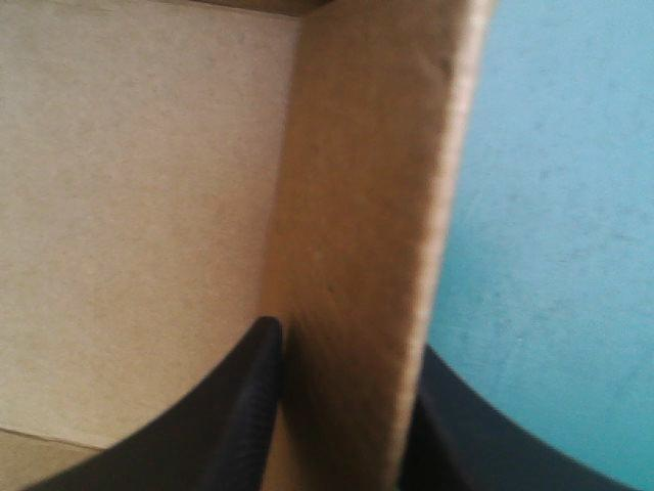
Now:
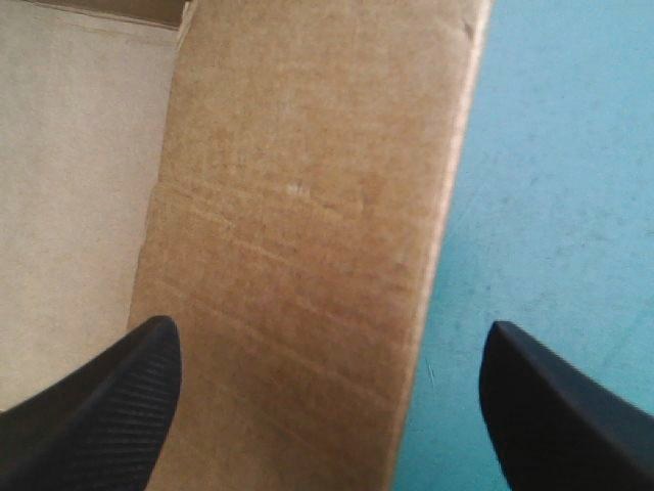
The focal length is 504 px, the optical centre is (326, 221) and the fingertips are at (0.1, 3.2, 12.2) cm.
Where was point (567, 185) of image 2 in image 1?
[582, 179]
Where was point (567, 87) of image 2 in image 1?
[578, 66]
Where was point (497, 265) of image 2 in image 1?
[505, 269]
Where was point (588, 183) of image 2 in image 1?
[606, 176]
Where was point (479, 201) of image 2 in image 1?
[483, 199]
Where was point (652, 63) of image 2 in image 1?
out of view
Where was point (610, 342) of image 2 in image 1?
[637, 352]
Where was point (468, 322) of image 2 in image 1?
[477, 333]
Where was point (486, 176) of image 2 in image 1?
[490, 171]
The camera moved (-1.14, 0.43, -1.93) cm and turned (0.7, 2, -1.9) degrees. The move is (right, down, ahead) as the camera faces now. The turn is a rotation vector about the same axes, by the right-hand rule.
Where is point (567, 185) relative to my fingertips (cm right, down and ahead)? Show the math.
In image 1: (582, 179)
Lens distortion: small
Corrected for the turn = (582, 179) rotated by (-0.7, -2, 1.9) degrees = (561, 194)
Shift in y = 194 - 185 = 9 px, too small to triangulate
Estimated depth ~ 20.3 cm
Right of the camera = (x - centre x) * depth / focal length = (567 - 326) * 20.3 / 504 = 9.7 cm
Down from the camera = (y - centre y) * depth / focal length = (185 - 221) * 20.3 / 504 = -1.5 cm
Offset = (right, down, depth) - fingertips = (9.7, -1.5, 20.3) - (0.1, 3.2, 12.2) = (9.6, -4.7, 8.1) cm
Would closing now pinch that exact spot? no
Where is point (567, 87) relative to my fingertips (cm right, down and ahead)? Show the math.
In image 1: (578, 66)
Lens distortion: small
Corrected for the turn = (578, 66) rotated by (-0.7, -2, 1.9) degrees = (560, 83)
Shift in x = 560 - 567 = -7 px, too small to triangulate
Estimated depth ~ 20.0 cm
Right of the camera = (x - centre x) * depth / focal length = (567 - 326) * 20.0 / 504 = 9.6 cm
Down from the camera = (y - centre y) * depth / focal length = (87 - 221) * 20.0 / 504 = -5.3 cm
Offset = (right, down, depth) - fingertips = (9.6, -5.3, 20.0) - (0.1, 3.2, 12.2) = (9.5, -8.5, 7.8) cm
Would closing now pinch that exact spot? no
